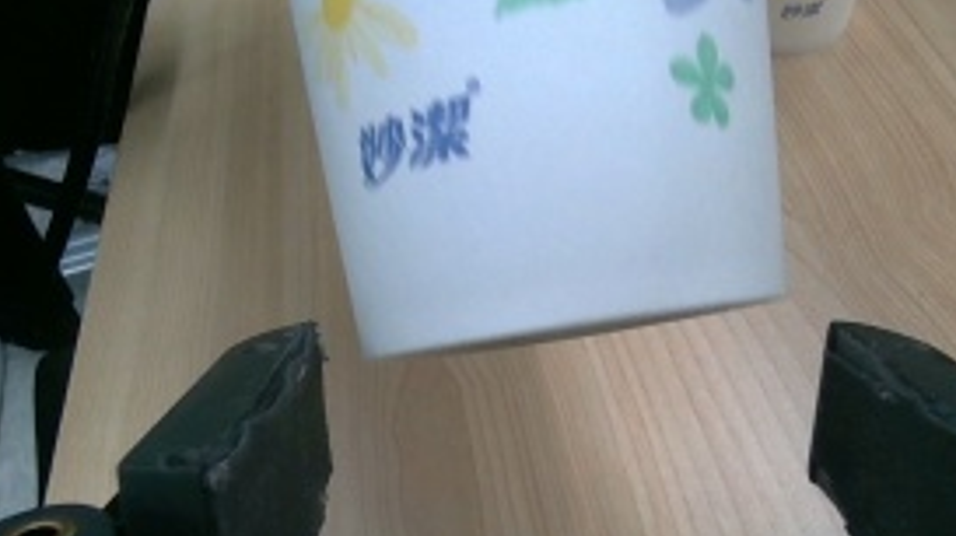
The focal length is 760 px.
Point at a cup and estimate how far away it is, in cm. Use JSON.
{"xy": [534, 43], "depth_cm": 7.2}
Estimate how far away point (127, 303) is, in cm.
28.8
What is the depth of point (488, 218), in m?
0.075
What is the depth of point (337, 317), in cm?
26.3
